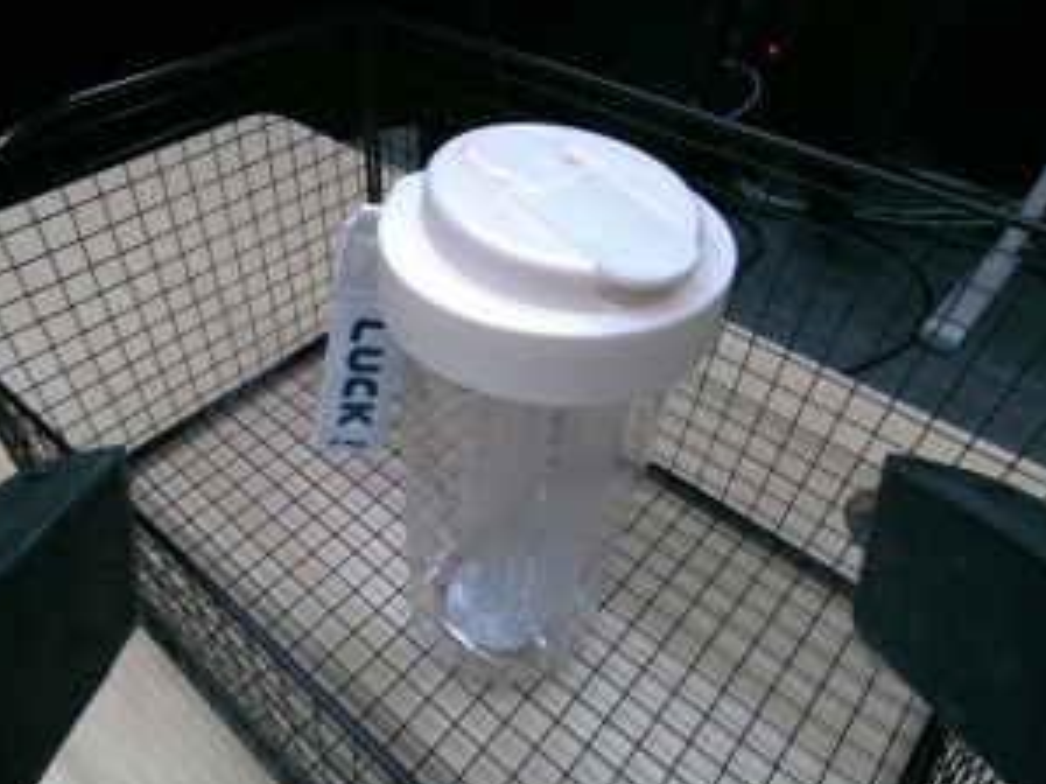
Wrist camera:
> Would the broad white lid go between two walls 0.2 m apart? Reply YES or NO.
YES
> How much distance separates the camera from the broad white lid, in metres?
0.154 m
